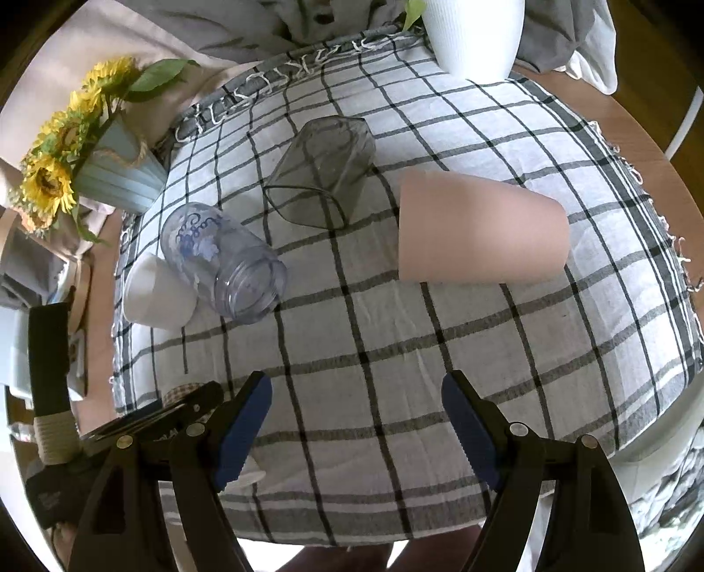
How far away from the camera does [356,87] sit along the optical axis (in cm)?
28.3

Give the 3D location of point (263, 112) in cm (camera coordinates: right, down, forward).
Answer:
(-13.9, -28.6, 31.9)

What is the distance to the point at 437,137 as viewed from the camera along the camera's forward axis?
0.742 feet

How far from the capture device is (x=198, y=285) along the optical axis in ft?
0.58

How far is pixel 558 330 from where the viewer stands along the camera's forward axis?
155mm

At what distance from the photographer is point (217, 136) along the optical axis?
1.112ft

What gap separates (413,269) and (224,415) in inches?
4.65

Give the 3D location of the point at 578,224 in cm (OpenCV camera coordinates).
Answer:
(19.2, -6.7, 16.7)

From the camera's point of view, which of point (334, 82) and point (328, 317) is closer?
point (328, 317)

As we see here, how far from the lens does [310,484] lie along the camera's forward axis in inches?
6.70

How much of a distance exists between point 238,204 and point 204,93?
1.007ft

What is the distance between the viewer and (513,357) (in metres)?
0.16

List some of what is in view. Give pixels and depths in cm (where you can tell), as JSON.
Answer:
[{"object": "pink cup", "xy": [479, 232], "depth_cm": 13.0}, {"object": "sunflower vase", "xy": [110, 175]}, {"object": "grey glass", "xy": [320, 175]}, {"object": "white plant pot", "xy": [475, 31]}]

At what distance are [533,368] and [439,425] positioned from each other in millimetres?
77

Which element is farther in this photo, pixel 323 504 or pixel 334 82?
pixel 334 82

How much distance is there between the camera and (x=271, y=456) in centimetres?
18.4

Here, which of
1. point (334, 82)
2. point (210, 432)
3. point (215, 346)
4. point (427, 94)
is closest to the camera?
point (210, 432)

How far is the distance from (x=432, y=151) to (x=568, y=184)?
13.7 cm
